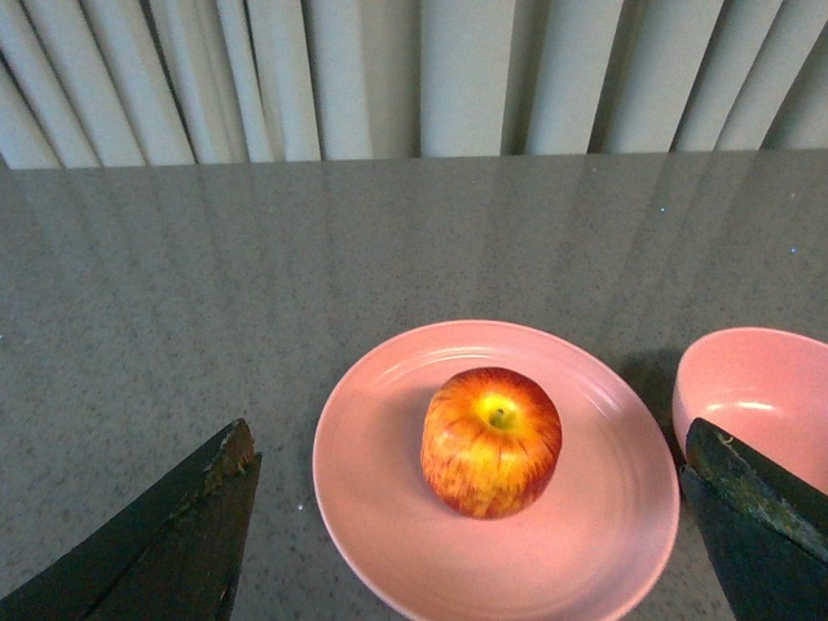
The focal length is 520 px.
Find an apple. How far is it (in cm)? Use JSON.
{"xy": [492, 440], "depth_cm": 23.4}
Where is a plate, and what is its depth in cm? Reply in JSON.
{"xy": [375, 505], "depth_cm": 27.6}
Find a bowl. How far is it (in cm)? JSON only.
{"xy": [757, 388], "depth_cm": 32.8}
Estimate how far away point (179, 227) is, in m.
0.488
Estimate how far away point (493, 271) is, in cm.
45.0
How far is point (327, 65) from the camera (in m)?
0.519
